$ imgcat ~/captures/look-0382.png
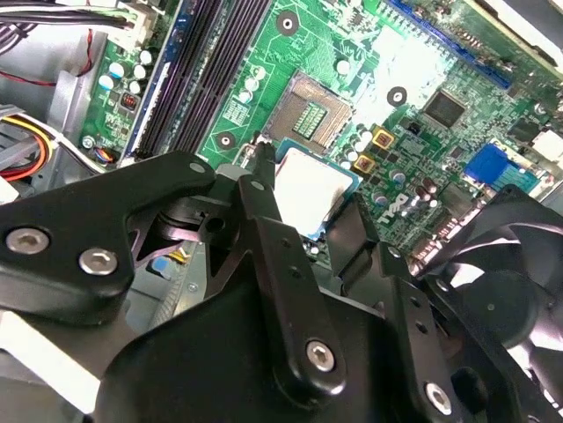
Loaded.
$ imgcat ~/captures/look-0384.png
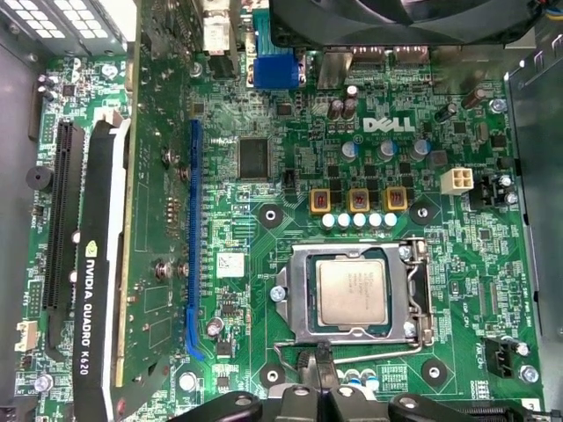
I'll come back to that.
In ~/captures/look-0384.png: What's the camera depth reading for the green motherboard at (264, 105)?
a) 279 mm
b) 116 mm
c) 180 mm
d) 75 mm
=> c
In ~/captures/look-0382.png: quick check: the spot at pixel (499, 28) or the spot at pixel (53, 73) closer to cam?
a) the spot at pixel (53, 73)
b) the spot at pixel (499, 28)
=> b
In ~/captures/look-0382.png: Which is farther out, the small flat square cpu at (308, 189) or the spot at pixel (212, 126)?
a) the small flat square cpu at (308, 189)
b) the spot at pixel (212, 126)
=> b
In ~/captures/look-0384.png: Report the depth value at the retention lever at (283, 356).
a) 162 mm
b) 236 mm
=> a
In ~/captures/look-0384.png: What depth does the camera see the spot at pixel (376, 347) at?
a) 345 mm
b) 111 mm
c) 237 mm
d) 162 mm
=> d
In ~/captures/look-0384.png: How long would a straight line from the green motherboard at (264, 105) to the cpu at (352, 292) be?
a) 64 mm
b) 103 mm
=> b
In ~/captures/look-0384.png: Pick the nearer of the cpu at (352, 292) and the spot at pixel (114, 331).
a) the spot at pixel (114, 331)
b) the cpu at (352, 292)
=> a
